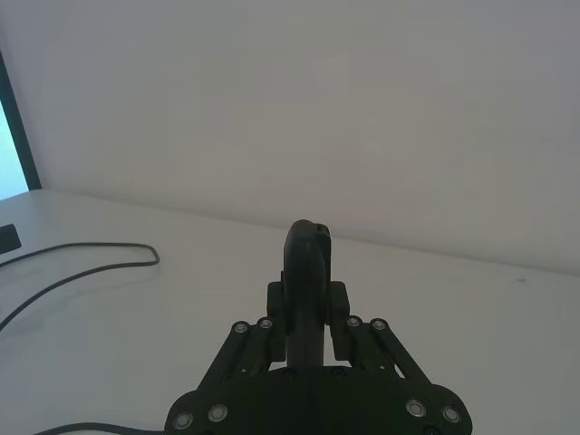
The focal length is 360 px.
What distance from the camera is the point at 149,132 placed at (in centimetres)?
65.6

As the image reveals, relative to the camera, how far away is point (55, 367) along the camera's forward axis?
363 mm

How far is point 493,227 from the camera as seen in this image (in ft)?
1.822

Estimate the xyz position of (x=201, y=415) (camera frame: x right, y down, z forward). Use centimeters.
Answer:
(-2.5, 5.5, 9.8)

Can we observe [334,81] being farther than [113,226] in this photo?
No

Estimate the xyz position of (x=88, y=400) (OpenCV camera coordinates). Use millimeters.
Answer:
(-191, 172, 331)

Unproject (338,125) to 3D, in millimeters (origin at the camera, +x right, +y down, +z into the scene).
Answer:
(72, -143, 553)

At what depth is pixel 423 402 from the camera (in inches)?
3.97

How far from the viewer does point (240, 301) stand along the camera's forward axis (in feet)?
1.507

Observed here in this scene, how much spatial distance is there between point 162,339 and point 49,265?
251 mm

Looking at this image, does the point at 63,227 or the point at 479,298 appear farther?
the point at 63,227

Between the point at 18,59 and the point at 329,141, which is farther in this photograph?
the point at 18,59

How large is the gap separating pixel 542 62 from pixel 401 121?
183 millimetres

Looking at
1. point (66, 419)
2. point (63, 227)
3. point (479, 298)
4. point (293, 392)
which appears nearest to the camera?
point (293, 392)

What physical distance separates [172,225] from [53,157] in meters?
0.351

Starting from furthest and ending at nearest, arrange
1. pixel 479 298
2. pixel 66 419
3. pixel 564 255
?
pixel 564 255, pixel 479 298, pixel 66 419

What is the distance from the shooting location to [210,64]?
566mm

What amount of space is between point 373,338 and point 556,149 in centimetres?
49.5

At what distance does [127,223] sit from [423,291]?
1.649 ft

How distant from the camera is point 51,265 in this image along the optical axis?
518mm

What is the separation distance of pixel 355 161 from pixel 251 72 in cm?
21.5

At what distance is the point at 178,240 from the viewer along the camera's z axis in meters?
0.589

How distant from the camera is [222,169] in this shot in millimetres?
646
